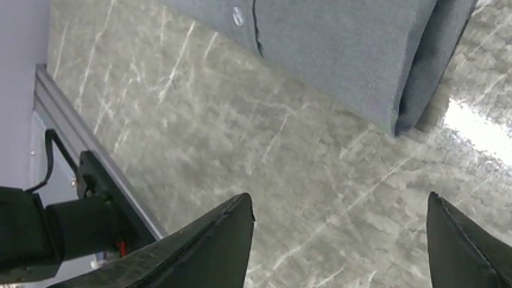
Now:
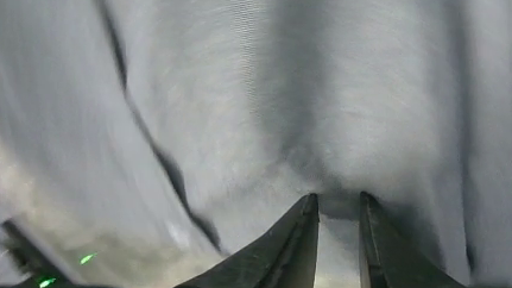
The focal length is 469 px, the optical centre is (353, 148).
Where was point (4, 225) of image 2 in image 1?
[82, 155]
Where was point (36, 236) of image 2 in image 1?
[115, 162]
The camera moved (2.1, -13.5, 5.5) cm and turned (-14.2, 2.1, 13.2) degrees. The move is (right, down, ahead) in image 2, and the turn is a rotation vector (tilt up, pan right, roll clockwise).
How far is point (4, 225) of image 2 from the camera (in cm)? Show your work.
Match in image 1: (82, 155)
Lens distortion: too large to triangulate
Estimated depth ≈ 50.3 cm
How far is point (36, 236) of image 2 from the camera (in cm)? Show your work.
Match in image 1: (115, 162)
Lens distortion: too large to triangulate
Estimated depth ≈ 45.6 cm
